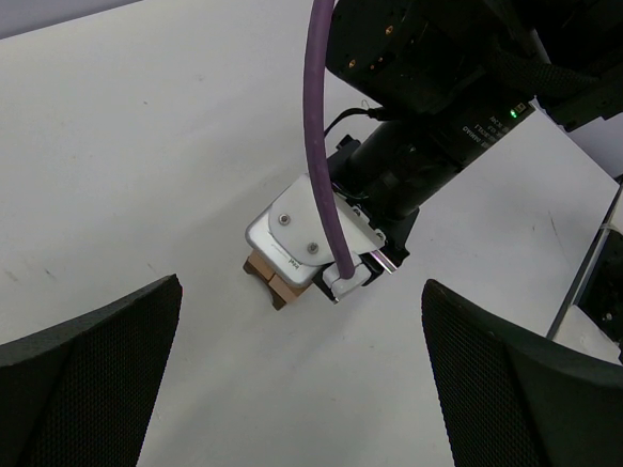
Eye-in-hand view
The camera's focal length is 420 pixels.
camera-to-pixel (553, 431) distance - 0.06m.
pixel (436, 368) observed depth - 0.13m.
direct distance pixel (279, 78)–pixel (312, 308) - 0.33m.
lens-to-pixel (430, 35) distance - 0.18m.
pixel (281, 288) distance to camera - 0.40m.
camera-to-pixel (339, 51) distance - 0.19m.
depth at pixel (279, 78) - 0.59m.
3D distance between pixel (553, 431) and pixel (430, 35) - 0.16m.
